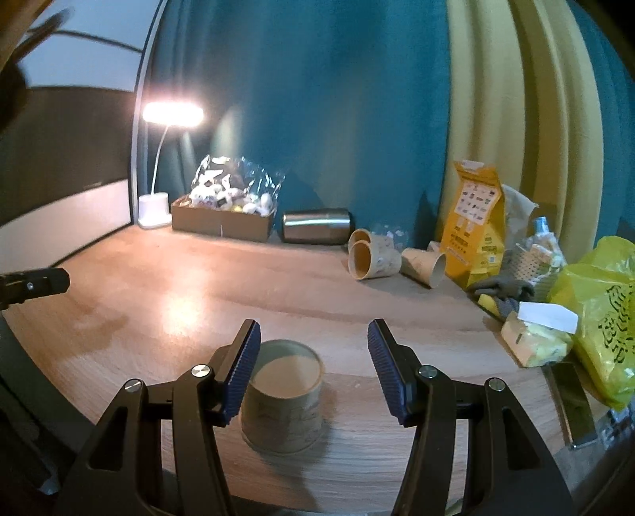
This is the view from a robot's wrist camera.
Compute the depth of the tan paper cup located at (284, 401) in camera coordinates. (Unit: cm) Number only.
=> 12.7
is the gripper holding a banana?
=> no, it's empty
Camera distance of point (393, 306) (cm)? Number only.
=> 37.3
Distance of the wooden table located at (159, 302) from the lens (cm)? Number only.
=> 29.6
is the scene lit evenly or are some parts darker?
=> uneven, with darker edges
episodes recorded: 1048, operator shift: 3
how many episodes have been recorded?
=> 1048 episodes have been recorded.
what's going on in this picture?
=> a black two-jaw gripper is reaching toward an upright paper cup on a wooden table, with more cups, a lamp, packages and bags farther back in front of curtains.
